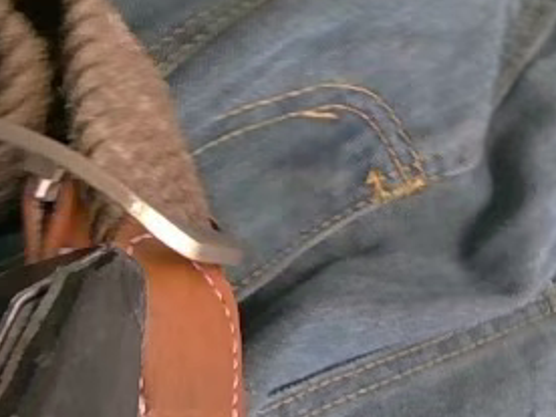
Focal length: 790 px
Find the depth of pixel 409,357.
The depth is 8.8 in.
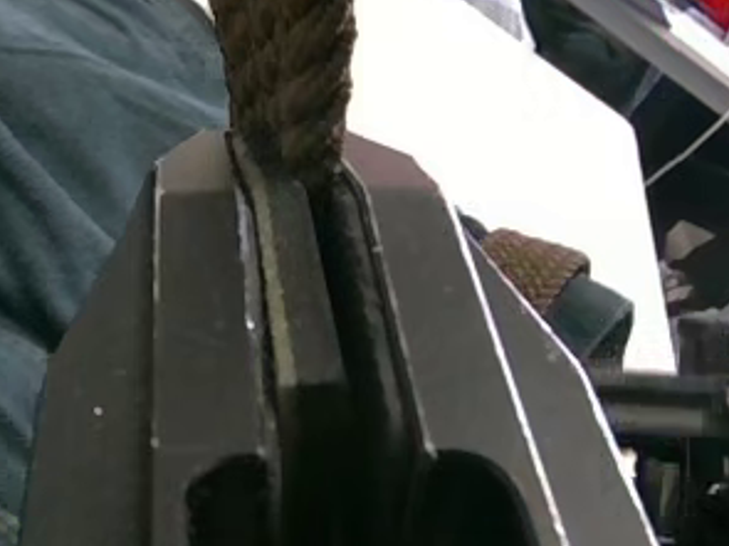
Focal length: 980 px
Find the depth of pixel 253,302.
The depth is 2.6 in.
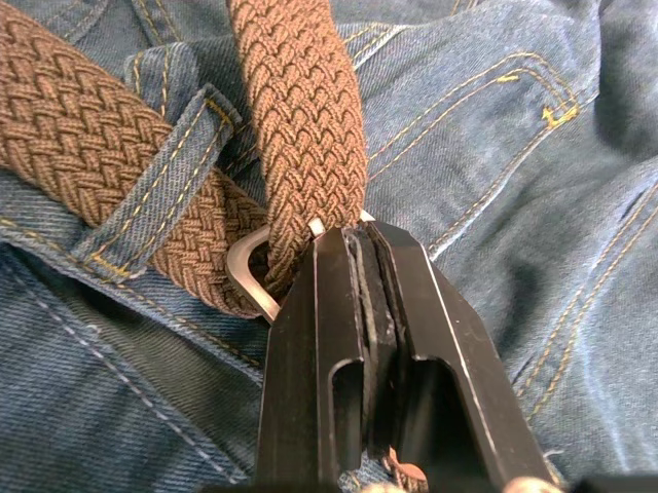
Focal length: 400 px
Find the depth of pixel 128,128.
The depth is 3.6 in.
